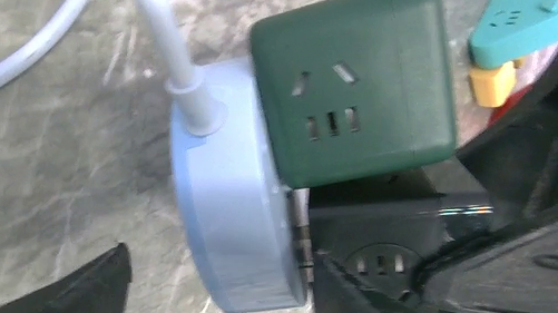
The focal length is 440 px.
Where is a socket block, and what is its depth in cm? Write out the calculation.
Pixel: (353, 70)
Opposite edges: (261, 104), (449, 63)
Apparent span = √((449 − 261)² + (104 − 63)²) = 192 px
Physical span ≈ 5.5 cm
Distance from the camera = focal length × physical span ÷ apparent span = 440 × 5.5 ÷ 192 = 12.6 cm
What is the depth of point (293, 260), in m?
0.148
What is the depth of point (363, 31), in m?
0.121
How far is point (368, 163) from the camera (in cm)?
13.4
